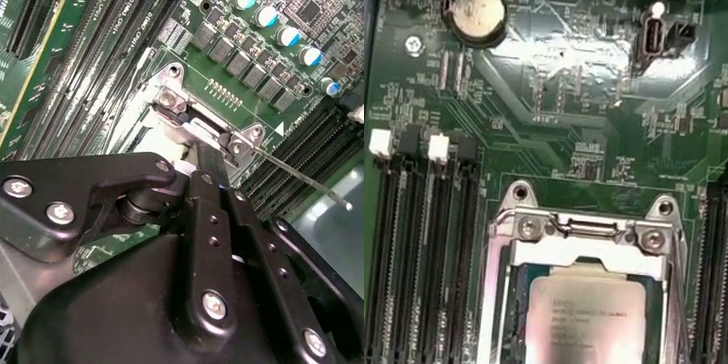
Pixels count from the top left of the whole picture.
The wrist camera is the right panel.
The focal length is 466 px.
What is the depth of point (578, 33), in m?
0.18
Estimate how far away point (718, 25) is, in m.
0.18
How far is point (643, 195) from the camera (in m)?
0.18
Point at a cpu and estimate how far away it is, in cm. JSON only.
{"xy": [585, 321], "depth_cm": 17.0}
